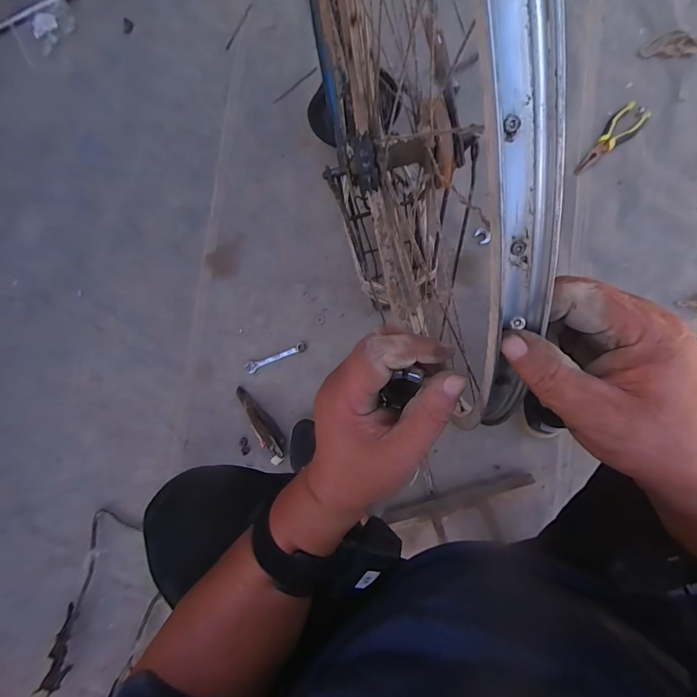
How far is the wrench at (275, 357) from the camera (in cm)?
86.0
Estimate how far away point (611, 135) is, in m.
0.765
